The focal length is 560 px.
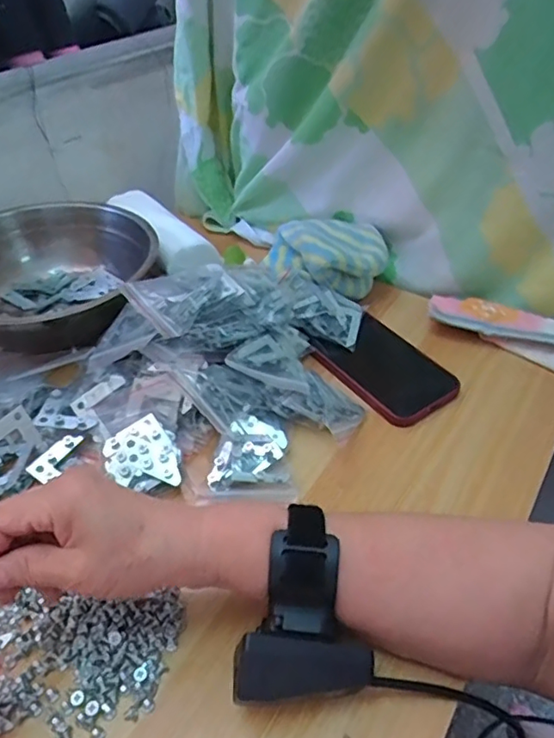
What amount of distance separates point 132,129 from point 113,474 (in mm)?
531

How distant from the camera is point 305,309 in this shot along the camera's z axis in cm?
52.9

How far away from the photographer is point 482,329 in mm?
518

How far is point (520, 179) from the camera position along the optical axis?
48.5 centimetres

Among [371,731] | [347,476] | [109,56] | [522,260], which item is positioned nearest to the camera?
[371,731]

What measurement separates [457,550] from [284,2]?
1.586ft

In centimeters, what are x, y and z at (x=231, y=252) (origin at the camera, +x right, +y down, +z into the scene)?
(-5.0, -13.0, 62.6)

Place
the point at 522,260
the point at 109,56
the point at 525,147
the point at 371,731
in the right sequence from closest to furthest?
the point at 371,731, the point at 525,147, the point at 522,260, the point at 109,56

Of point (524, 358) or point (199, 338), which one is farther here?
point (524, 358)

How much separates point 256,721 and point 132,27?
76.4cm

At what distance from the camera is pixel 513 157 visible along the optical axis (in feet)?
1.581

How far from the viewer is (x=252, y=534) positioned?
0.972 ft

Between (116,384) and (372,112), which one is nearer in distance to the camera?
(116,384)

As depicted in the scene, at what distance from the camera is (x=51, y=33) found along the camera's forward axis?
2.080 feet

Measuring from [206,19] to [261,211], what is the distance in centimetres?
19.6

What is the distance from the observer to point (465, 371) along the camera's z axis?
0.501 m

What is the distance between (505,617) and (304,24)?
48.8 cm

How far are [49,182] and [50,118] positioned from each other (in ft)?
0.236

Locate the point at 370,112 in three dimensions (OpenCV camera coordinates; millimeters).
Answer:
(88, -243, 532)

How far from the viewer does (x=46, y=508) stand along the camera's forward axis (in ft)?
0.901

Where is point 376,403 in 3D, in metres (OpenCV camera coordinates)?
(0.082, 0.029, 0.464)

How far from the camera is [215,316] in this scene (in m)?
0.466

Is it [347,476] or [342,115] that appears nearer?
[347,476]
